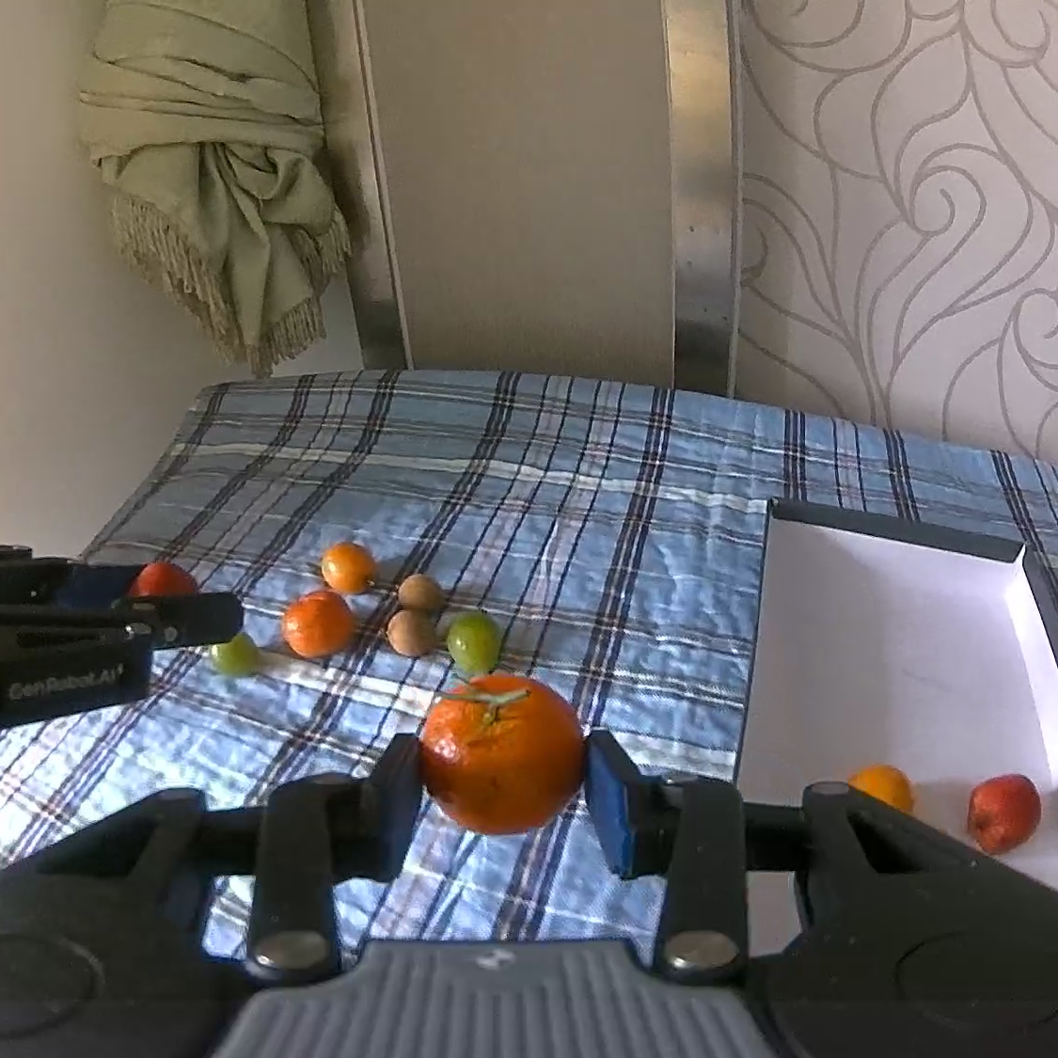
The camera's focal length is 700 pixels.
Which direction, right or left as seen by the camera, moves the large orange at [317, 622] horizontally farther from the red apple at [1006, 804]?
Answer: left
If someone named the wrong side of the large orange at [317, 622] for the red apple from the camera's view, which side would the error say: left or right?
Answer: left
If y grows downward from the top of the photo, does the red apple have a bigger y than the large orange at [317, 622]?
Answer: yes
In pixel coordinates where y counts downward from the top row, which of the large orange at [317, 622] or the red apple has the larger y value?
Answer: the red apple
